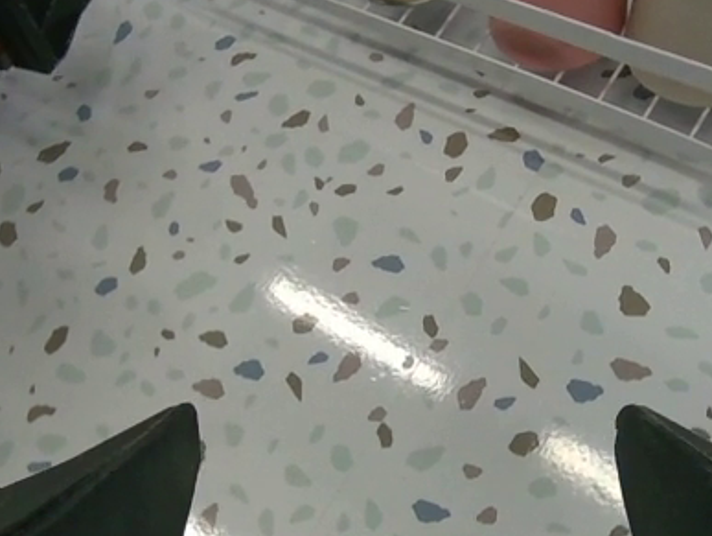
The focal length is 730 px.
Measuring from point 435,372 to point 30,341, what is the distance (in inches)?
10.45

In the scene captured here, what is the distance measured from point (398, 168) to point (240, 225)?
0.107m

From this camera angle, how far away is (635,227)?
0.403 meters

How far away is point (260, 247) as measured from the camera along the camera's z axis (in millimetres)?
462

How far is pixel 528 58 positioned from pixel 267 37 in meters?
0.207

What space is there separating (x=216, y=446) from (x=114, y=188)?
0.203 m

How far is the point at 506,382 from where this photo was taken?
1.262 ft

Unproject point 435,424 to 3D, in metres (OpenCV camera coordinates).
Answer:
(0.043, 0.085, 0.385)

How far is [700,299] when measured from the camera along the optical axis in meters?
0.376

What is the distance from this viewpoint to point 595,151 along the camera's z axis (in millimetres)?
430

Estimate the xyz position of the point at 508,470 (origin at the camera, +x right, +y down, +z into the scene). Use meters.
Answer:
(0.079, 0.105, 0.364)

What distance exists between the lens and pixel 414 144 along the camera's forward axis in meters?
0.466

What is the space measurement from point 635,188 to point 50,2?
0.380 meters

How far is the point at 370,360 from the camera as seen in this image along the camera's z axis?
0.411m

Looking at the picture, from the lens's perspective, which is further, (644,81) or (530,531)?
(644,81)

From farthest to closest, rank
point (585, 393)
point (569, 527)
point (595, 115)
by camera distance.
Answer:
point (595, 115), point (585, 393), point (569, 527)

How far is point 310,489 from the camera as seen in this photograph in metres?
0.388

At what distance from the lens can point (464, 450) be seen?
0.375 m

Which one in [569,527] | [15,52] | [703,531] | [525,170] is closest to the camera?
[703,531]

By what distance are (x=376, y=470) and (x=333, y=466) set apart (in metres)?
0.024

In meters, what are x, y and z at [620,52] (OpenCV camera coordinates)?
(0.122, -0.099, 0.334)

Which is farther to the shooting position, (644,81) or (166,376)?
(166,376)

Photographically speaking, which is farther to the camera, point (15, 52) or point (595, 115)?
point (15, 52)
